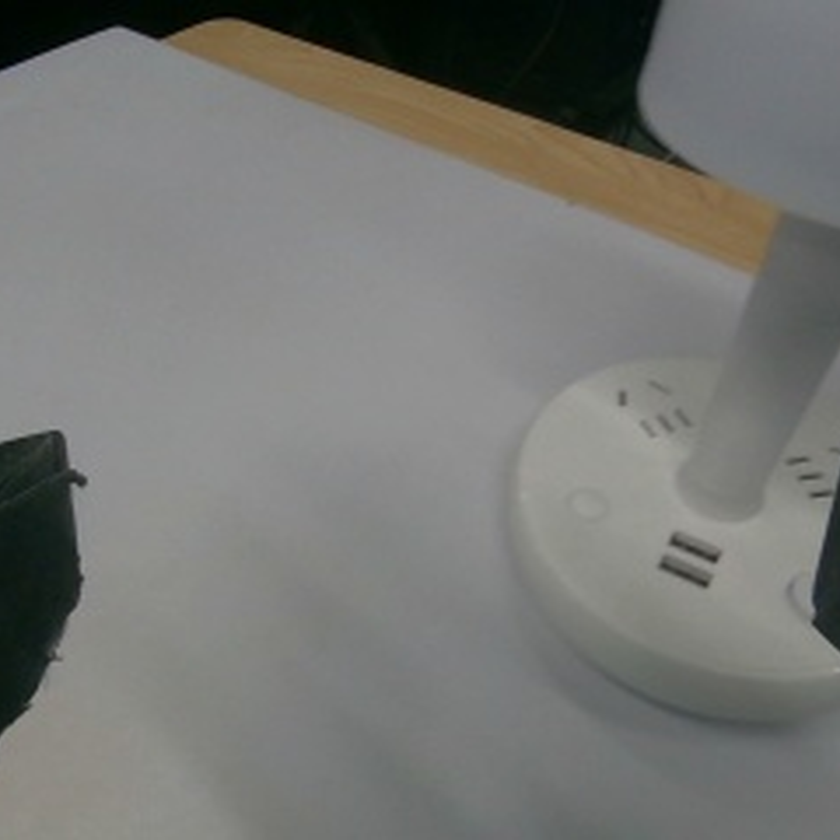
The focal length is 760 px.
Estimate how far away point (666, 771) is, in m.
0.196
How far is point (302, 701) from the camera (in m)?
0.214
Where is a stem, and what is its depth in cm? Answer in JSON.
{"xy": [782, 369], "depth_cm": 17.3}
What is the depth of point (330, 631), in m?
0.228
